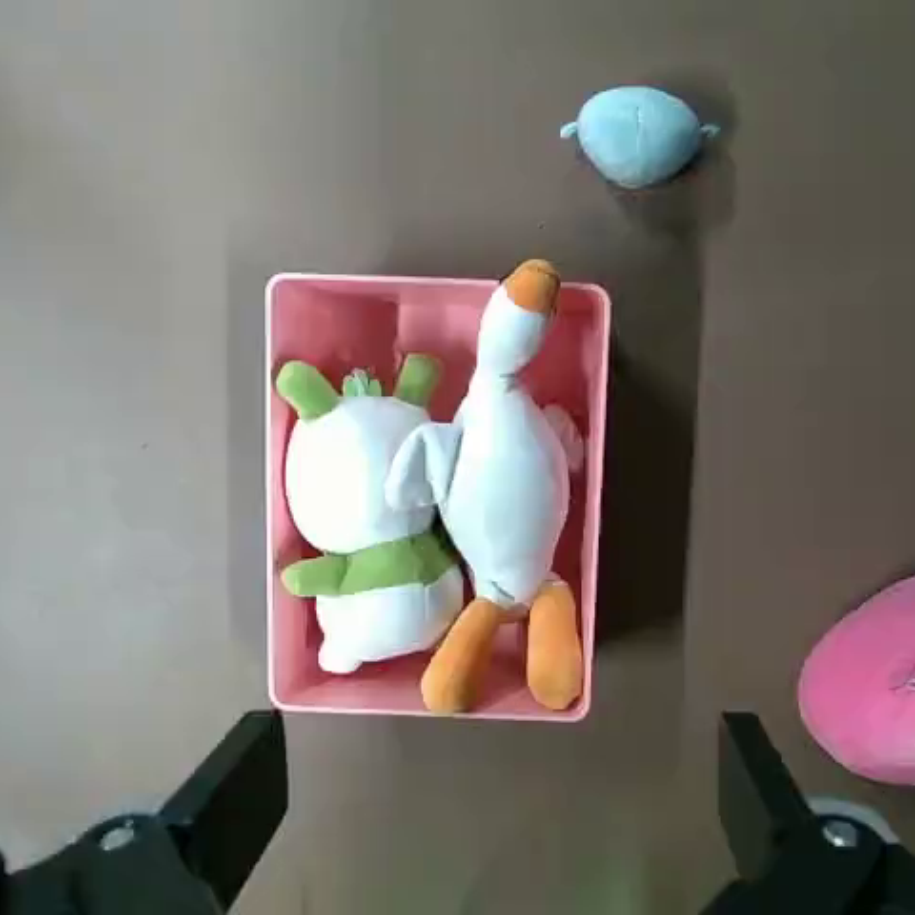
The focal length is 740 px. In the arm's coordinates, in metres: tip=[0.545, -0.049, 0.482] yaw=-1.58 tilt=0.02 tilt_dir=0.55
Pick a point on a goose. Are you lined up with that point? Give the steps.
Goose: at (506, 477)
Spot straight below the gripper: (543, 480)
Offset right in the picture ≈ -0.027 m
Offset up in the picture ≈ 0.005 m
Picture right, in the arm's axes = (cos(yaw), sin(yaw)) = (cos(-1.58), sin(-1.58)) = (-0.009, -1.000)
Picture up, in the arm's axes = (-sin(yaw), cos(yaw)) = (1.000, -0.009)
Move = offset right × picture right + offset up × picture up = -0.027 × (-0.009, -1.000) + 0.005 × (1.000, -0.009) = (0.005, 0.027) m
Goal = tip + move = (0.545, -0.049) + (0.005, 0.027) = (0.550, -0.022) m
Length of the move = √(0.005² + 0.027²) = 0.027 m
Lined up (within 0.02 m)? 0.027 ≥ 0.02, so no
